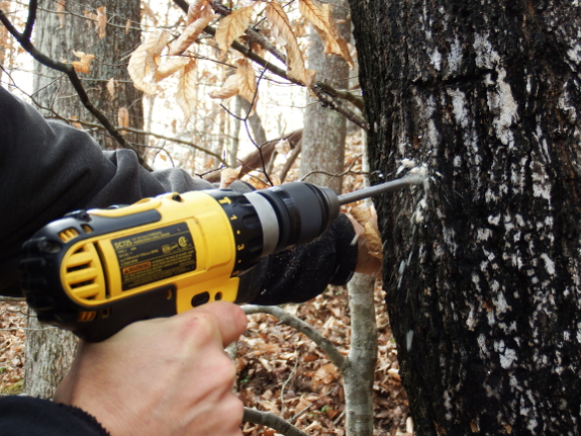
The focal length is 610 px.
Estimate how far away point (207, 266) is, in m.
0.49
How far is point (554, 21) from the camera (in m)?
0.46
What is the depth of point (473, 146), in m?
0.49
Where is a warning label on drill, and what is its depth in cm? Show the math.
Location: (155, 255)
Opposite edges: (119, 266), (193, 243)
Size in the image = √((193 - 119)² + (266 - 243)²) = 77 px
True size ≈ 5.9 cm
Distance from the camera = focal length × true size / size in the image = 610 × 5.9 / 77 = 46.7 cm
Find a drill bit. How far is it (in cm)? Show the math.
Location: (381, 188)
Opposite edges: (339, 200), (424, 176)
Size in the image = √((424 - 339)² + (200 - 176)²) = 88 px
True size ≈ 7.6 cm
Distance from the camera = focal length × true size / size in the image = 610 × 7.6 / 88 = 52.7 cm
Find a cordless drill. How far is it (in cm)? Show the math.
Location: (166, 252)
Opposite edges: (23, 291), (420, 179)
Size in the image = √((420 - 23)² + (291 - 179)²) = 412 px
True size ≈ 32.1 cm
Distance from the camera = focal length × true size / size in the image = 610 × 32.1 / 412 = 47.5 cm
